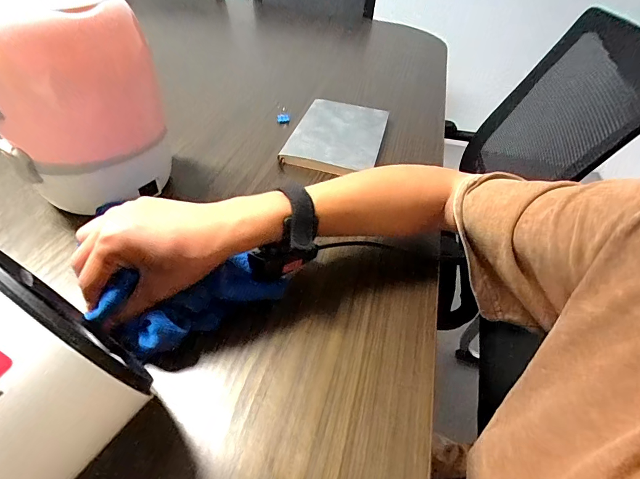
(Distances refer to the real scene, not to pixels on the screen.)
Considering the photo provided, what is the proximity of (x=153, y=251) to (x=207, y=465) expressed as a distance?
0.550ft

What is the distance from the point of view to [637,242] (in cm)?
21.1

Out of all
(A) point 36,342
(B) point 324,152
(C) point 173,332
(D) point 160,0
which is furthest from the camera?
(D) point 160,0

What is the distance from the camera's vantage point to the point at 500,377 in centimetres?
119.5

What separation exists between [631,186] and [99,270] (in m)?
0.375

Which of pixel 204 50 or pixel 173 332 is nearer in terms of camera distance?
pixel 173 332

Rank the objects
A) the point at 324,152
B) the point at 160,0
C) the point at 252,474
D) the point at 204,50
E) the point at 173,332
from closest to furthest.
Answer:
the point at 252,474 → the point at 173,332 → the point at 324,152 → the point at 160,0 → the point at 204,50

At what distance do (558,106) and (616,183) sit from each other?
0.703m

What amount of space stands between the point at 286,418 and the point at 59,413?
0.169m

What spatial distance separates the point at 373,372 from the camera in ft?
1.099

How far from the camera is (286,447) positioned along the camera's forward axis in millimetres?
286

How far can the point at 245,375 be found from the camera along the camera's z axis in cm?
32.5

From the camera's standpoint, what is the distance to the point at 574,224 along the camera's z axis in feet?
0.836

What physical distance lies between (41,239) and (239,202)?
0.862 ft

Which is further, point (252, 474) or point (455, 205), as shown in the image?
point (455, 205)

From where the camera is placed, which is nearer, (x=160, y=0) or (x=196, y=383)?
(x=196, y=383)

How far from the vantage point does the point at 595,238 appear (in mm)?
238

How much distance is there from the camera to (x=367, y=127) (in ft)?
2.108

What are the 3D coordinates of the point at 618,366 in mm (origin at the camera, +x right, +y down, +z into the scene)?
(182, 78, 222)

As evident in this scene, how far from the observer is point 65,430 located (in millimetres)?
190

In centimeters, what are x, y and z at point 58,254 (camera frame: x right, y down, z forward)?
(-29.2, 1.7, 40.7)

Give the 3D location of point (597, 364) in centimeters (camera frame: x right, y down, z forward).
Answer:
(18.0, 8.1, 23.5)

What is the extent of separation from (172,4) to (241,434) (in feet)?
5.214
